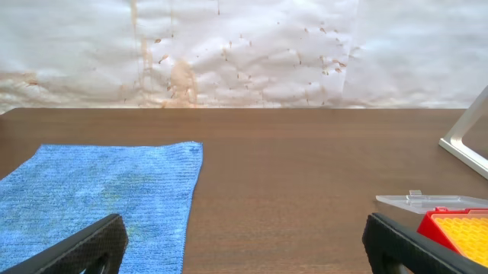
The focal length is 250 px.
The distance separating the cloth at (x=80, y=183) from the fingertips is 36.1 centimetres.
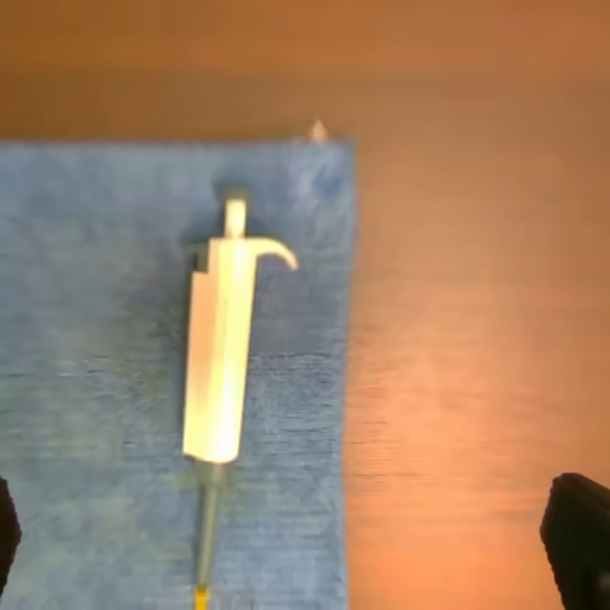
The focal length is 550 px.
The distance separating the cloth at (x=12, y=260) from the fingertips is 27.2 centimetres.
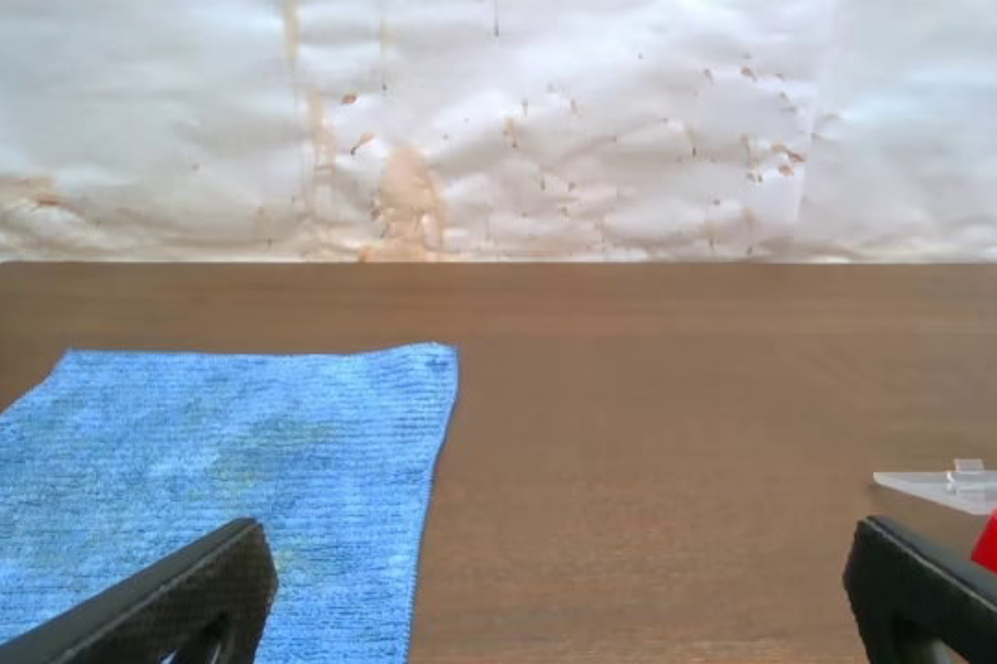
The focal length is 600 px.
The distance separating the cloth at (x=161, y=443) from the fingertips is 36.1 centimetres.
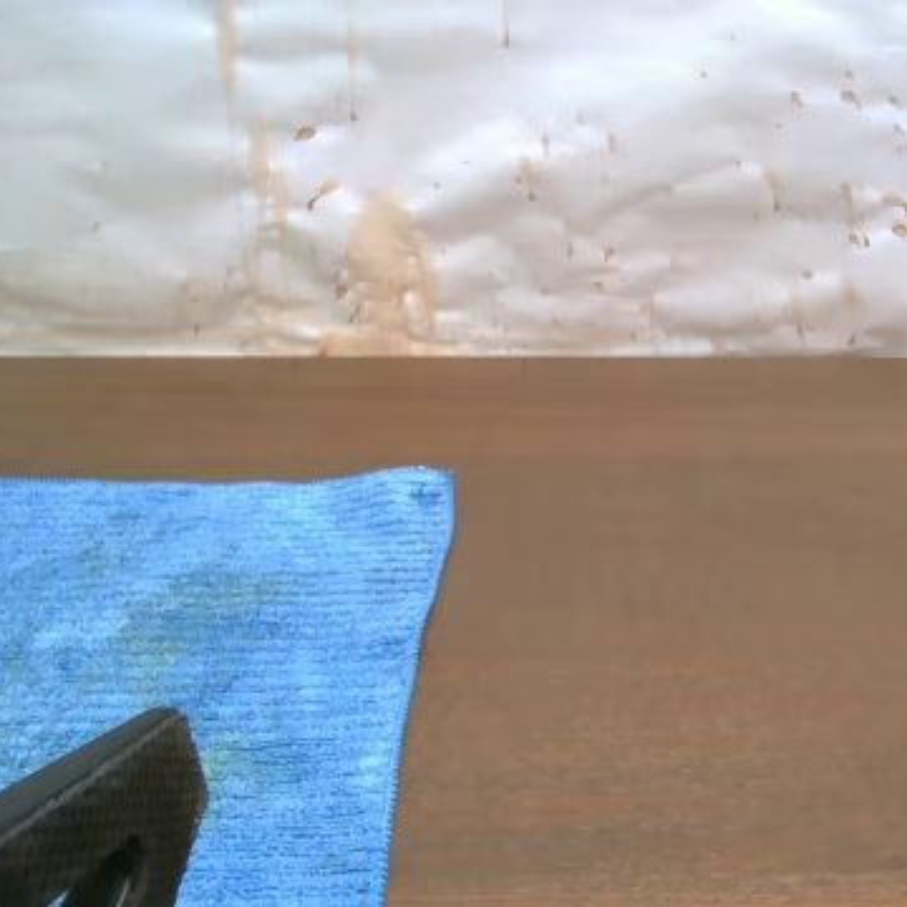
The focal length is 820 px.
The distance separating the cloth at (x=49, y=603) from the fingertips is 36.2 centimetres.
